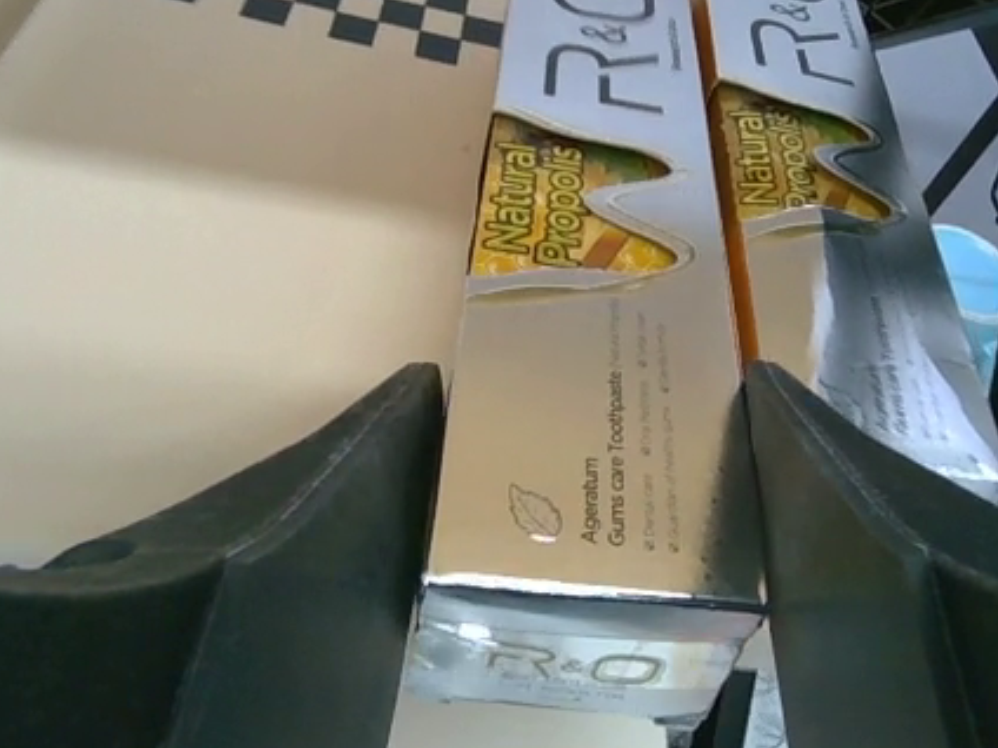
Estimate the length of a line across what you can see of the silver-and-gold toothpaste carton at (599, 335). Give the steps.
True size ≈ 4.6 cm
Opposite edges: (464, 315), (738, 356)
Apparent size = √((738 − 464)² + (356 − 315)²) = 277 px
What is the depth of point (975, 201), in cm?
38.4
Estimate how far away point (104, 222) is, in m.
0.197
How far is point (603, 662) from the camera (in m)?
0.134
